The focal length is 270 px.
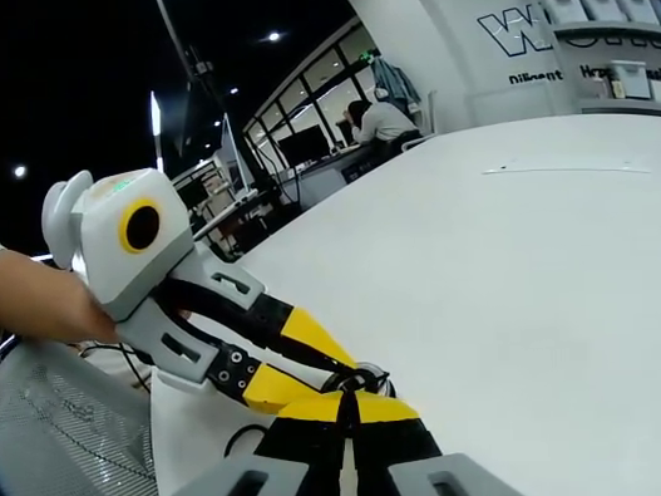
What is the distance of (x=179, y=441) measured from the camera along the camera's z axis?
15.6cm

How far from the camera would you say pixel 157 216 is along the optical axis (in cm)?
9.9

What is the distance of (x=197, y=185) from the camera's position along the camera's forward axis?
3186 millimetres

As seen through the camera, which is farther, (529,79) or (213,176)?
(213,176)

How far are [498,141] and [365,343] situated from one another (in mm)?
614

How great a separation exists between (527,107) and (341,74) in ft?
10.223

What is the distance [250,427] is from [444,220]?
28.8cm

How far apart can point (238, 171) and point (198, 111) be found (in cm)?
23.1

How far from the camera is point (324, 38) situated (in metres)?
2.726

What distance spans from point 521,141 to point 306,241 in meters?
0.522

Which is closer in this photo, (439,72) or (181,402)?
(181,402)

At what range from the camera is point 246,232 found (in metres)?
3.278

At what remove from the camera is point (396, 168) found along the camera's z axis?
684 millimetres

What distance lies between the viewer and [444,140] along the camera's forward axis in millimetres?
811

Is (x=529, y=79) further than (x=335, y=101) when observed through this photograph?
No

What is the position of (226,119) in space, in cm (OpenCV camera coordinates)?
(-28.9, -35.9, 64.0)

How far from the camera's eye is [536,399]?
0.081 m

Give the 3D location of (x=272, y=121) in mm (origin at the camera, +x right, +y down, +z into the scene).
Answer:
(-1101, -2416, 4578)

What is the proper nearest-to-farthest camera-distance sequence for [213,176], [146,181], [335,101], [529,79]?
[146,181] < [529,79] < [335,101] < [213,176]

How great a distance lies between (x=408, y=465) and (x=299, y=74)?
4475mm

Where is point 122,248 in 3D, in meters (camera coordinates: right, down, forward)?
(-0.086, -0.002, 0.085)

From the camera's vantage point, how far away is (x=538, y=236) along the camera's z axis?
18.0 cm

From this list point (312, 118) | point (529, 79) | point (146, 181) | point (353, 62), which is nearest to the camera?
point (146, 181)
